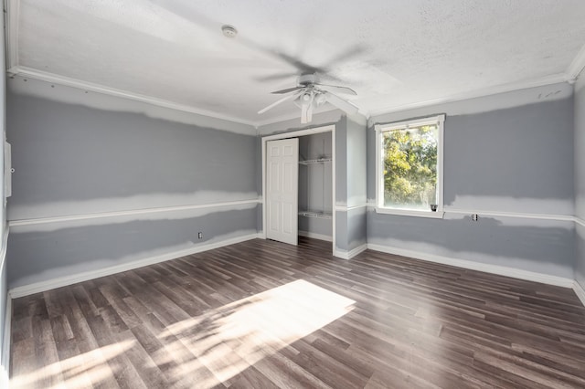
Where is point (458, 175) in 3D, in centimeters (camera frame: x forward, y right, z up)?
(394, 258, 29)

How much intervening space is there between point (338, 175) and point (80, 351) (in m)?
3.85

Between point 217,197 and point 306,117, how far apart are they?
266 cm

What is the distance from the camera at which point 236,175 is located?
5.37 m

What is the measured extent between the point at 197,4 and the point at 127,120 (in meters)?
2.63

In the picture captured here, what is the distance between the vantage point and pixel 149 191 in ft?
13.3

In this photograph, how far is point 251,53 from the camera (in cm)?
257

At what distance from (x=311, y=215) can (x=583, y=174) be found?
4.16m

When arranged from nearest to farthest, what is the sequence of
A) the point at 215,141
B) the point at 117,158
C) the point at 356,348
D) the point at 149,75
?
the point at 356,348, the point at 149,75, the point at 117,158, the point at 215,141

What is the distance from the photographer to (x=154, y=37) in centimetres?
230

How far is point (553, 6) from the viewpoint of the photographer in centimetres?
190

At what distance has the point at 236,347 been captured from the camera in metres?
2.13

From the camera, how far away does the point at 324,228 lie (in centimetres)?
574

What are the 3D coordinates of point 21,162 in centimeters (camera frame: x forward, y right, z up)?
(298, -318, 38)

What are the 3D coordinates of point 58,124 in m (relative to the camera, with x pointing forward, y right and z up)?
(3.21, -2.97, 0.88)

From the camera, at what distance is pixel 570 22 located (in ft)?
6.85

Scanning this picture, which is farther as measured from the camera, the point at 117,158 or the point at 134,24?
the point at 117,158

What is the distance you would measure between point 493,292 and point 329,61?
334 cm

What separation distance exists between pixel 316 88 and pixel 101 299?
11.4ft

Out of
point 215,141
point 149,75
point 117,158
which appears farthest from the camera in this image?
point 215,141

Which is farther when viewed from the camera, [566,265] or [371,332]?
[566,265]

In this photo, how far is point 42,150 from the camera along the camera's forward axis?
10.2ft

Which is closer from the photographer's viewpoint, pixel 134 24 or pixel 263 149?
pixel 134 24
